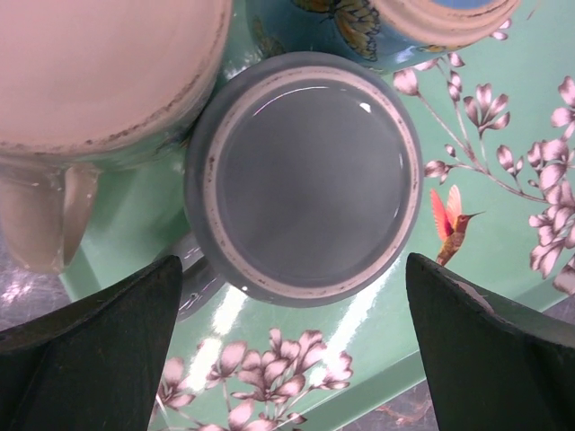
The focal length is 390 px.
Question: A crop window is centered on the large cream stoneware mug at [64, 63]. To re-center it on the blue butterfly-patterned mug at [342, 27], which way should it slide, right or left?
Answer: Right.

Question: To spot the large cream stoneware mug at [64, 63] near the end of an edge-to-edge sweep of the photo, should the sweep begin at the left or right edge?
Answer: Right.

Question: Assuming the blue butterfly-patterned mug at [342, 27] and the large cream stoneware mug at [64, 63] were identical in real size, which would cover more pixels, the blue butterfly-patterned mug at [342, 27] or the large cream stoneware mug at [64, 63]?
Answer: The large cream stoneware mug.

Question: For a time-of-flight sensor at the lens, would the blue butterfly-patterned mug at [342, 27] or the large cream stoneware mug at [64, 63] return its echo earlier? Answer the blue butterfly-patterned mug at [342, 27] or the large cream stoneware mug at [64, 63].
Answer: The large cream stoneware mug.

